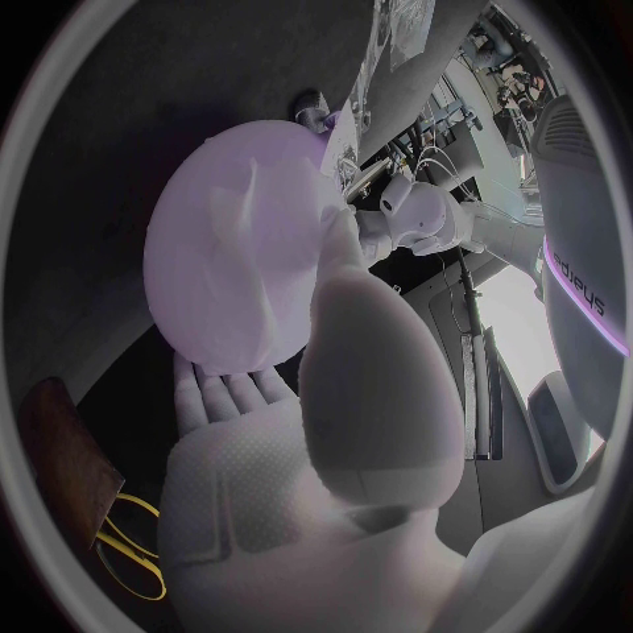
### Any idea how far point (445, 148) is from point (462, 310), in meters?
1.452 meters

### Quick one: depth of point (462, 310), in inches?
63.9 inches

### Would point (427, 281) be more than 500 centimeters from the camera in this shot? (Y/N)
N

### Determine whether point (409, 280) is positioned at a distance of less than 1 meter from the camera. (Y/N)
N

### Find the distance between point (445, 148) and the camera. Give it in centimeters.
82.1 centimeters

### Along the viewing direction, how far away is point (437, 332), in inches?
68.6 inches

